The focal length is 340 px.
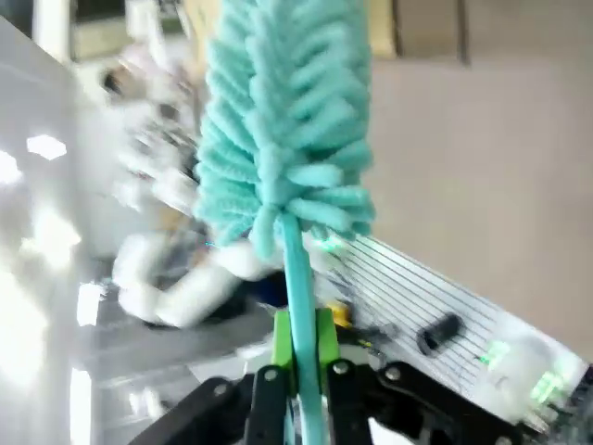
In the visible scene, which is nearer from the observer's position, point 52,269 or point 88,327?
point 52,269

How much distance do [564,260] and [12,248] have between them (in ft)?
10.930

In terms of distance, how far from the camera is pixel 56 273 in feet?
10.420

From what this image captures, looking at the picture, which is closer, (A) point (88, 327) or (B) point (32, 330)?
(B) point (32, 330)

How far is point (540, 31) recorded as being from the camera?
0.293 m

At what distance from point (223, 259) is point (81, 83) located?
5.631 m

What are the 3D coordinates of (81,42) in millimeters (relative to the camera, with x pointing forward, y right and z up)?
(4336, -3779, 3283)

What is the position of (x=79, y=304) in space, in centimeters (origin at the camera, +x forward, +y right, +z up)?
(377.4, -292.9, -101.7)

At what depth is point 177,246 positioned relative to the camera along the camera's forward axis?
3.484 ft

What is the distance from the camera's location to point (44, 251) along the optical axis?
2.889 meters

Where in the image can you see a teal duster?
[283,121]

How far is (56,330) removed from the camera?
2.733 m

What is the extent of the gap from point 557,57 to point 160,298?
3.539 ft

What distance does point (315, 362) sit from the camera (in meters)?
0.114

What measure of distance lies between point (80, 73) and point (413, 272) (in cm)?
614.9

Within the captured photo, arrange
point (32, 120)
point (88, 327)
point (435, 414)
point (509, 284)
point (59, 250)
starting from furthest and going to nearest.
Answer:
point (88, 327), point (59, 250), point (32, 120), point (509, 284), point (435, 414)

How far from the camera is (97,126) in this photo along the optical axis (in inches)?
194.21

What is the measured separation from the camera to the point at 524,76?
1.127 feet
